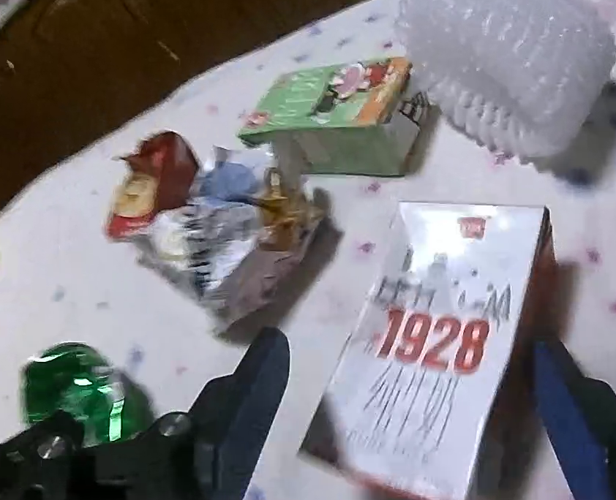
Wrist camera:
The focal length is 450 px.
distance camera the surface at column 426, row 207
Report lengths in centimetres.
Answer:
12.7 cm
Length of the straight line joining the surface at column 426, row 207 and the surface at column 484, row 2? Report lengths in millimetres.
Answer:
76 mm
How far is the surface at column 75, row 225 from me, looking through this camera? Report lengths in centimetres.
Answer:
35.9 cm
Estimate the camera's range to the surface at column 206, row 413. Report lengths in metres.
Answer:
0.089 m
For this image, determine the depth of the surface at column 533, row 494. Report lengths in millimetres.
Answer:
98 mm
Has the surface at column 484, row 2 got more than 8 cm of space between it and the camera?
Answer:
yes
